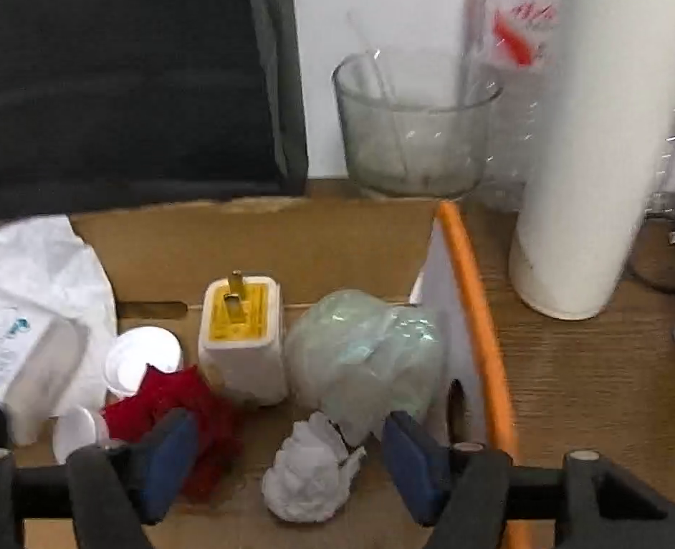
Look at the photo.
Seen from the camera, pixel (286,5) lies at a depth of 10.5 in.
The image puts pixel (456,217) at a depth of 8.8 in.
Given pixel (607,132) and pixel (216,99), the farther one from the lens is pixel (216,99).
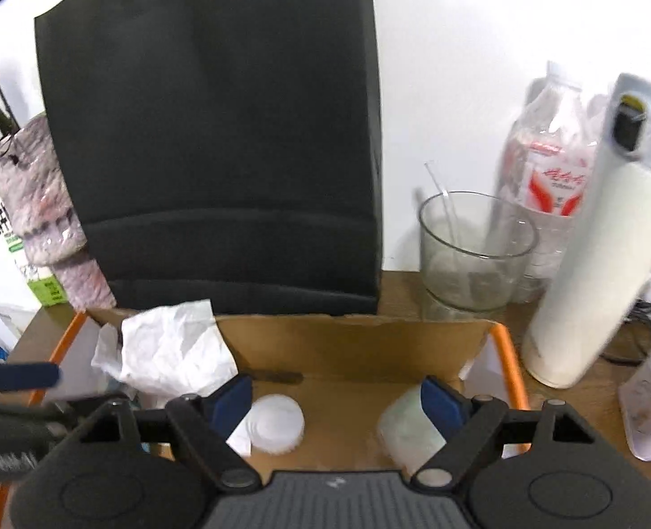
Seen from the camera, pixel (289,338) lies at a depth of 8.4 in.
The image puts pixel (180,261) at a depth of 9.4 in.
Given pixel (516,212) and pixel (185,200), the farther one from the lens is pixel (516,212).
